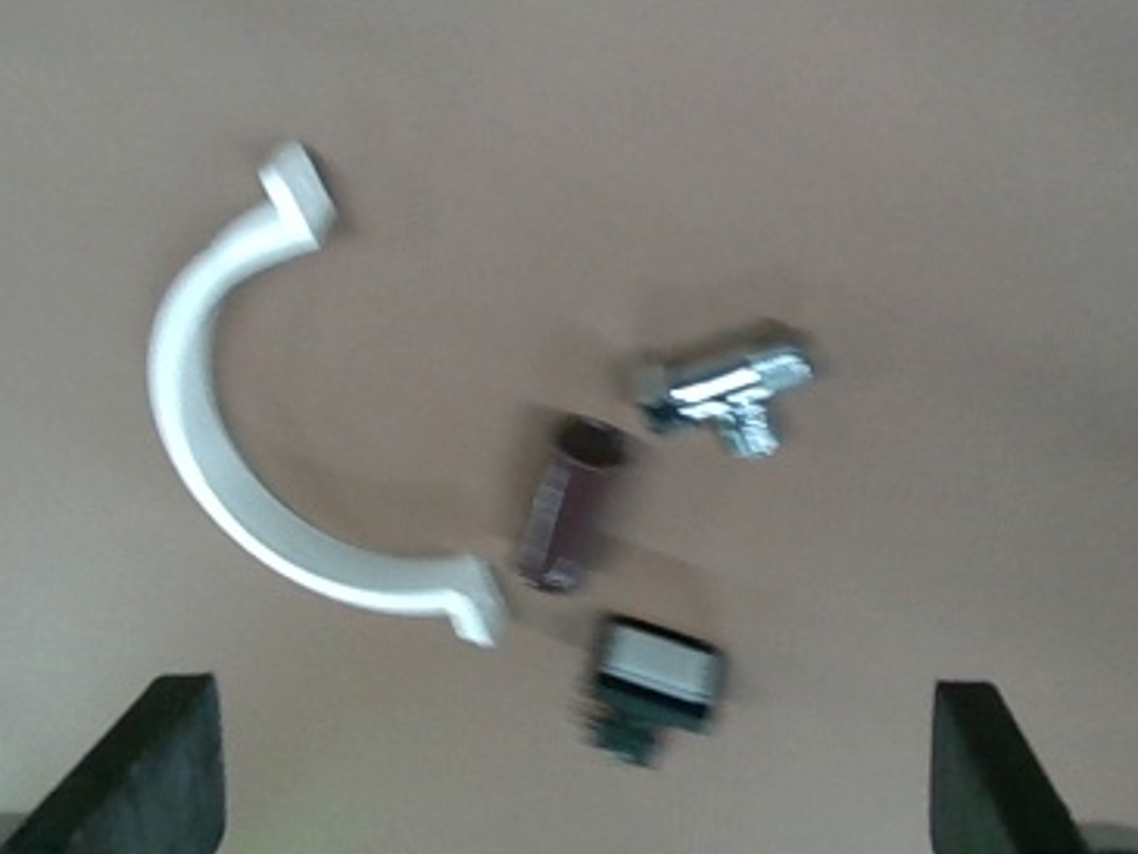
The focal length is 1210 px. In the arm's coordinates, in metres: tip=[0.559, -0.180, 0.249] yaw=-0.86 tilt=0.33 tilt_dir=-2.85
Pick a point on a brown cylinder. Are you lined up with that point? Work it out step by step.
Brown cylinder: pixel (590, 450)
Going straight down, the gripper lands at: (725, 183)
Gap right in the picture ≈ -0.047 m
Gap up in the picture ≈ -0.096 m
Picture right, in the arm's axes = (cos(yaw), sin(yaw)) = (cos(-0.86), sin(-0.86)) = (0.652, -0.758)
Picture up, in the arm's axes = (-sin(yaw), cos(yaw)) = (0.758, 0.652)
Move = gap right * picture right + gap up * picture up = -0.047 * (0.652, -0.758) + (-0.096) * (0.758, 0.652) = (-0.103, -0.027) m
Target = tip + move = (0.559, -0.180) + (-0.103, -0.027) = (0.456, -0.207) m
Length of the move = sqrt((-0.103)^2 + (-0.027)^2) = 0.106 m
Lined up (within 0.02 m)? 0.106 >= 0.02, so no
